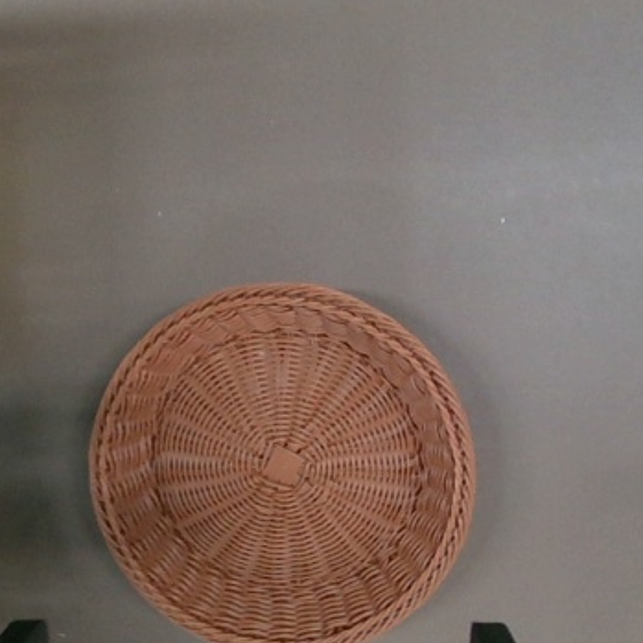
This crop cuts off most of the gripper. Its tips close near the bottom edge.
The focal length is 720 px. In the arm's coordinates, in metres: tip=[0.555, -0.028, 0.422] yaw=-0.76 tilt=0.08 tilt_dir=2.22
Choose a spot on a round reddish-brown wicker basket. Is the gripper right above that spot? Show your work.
Round reddish-brown wicker basket: at (282, 454)
Where the gripper would land: (339, 390)
Error right in the picture ≈ -0.047 m
Error up in the picture ≈ -0.053 m
Picture right, in the arm's axes = (cos(yaw), sin(yaw)) = (cos(-0.76), sin(-0.76)) = (0.725, -0.689)
Picture up, in the arm's axes = (-sin(yaw), cos(yaw)) = (0.689, 0.725)
Move = error right * picture right + error up * picture up = -0.047 * (0.725, -0.689) + (-0.053) * (0.689, 0.725) = (-0.071, -0.006) m
New position = tip + move = (0.555, -0.028) + (-0.071, -0.006) = (0.484, -0.034) m
Length of the move = sqrt((-0.071)^2 + (-0.006)^2) = 0.071 m
Lined up (within 0.02 m)? 0.071 >= 0.02, so no
